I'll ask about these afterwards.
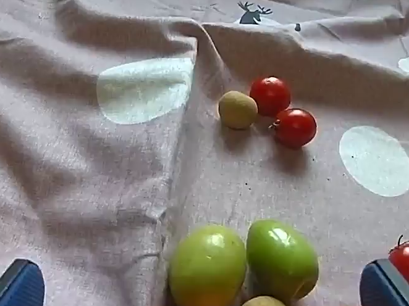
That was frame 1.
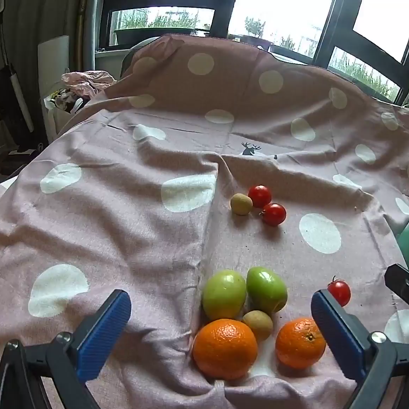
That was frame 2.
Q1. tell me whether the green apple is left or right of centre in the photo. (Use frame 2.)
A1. Right

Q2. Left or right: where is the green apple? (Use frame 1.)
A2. Right

